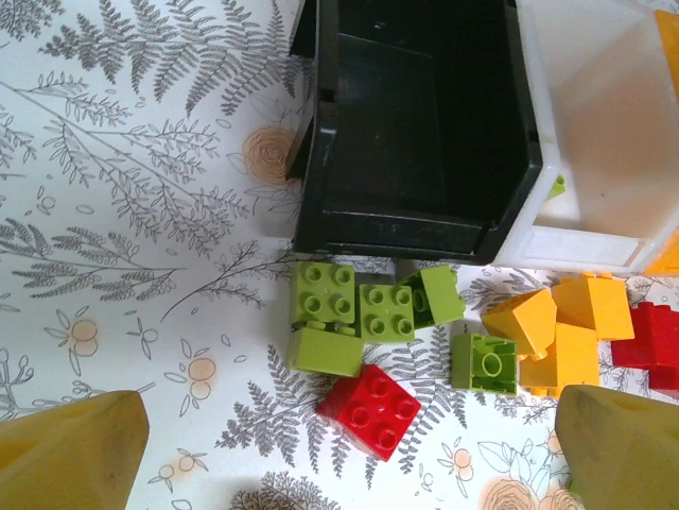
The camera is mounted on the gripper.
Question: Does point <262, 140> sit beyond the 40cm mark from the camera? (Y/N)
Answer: N.

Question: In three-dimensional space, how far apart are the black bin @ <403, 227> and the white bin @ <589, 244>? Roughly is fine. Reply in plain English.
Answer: ~13cm

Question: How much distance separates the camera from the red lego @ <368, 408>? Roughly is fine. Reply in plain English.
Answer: Maybe 19cm.

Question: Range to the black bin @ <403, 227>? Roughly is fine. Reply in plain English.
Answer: 22cm or so.

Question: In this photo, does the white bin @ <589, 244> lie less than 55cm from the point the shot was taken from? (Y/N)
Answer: Y.

